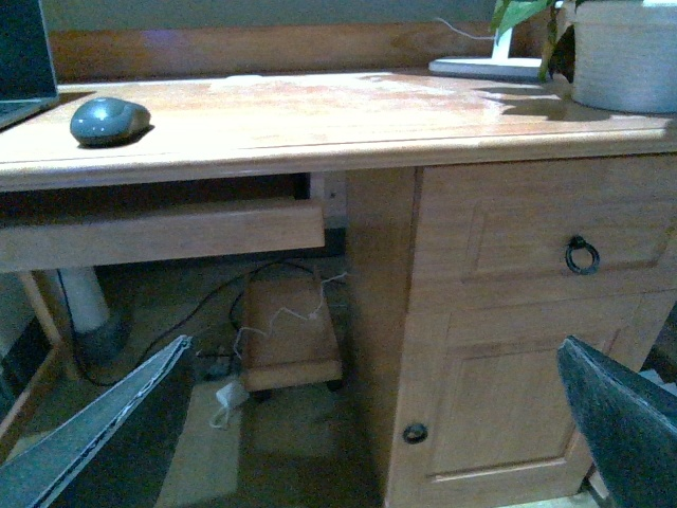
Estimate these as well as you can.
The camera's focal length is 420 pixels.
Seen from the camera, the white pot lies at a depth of 45.3 centimeters.
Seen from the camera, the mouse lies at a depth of 39.0 centimeters.
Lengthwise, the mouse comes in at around 7.2 centimeters.
